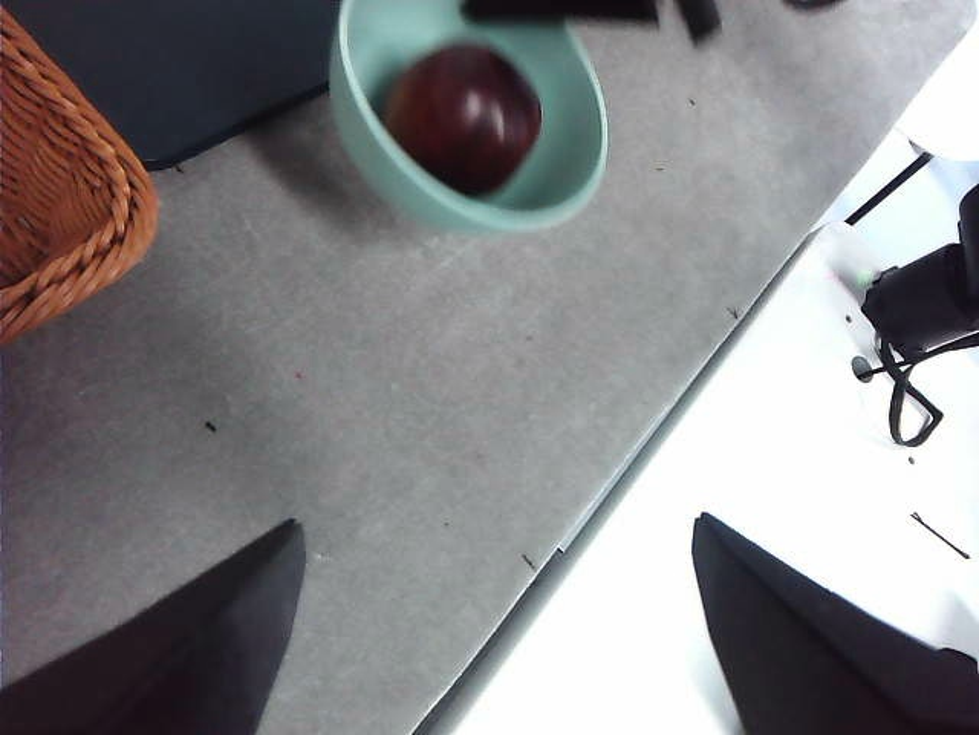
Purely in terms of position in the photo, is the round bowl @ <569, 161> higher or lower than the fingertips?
higher
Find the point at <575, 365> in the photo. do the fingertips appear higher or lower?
lower
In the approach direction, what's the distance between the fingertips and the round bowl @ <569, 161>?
24.4 centimeters
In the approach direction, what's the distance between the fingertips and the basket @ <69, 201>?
16.1 centimeters
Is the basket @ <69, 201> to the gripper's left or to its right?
left
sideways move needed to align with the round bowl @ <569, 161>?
3.2 centimeters to the right
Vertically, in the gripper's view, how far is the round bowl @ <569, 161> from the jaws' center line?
4.7 centimeters up
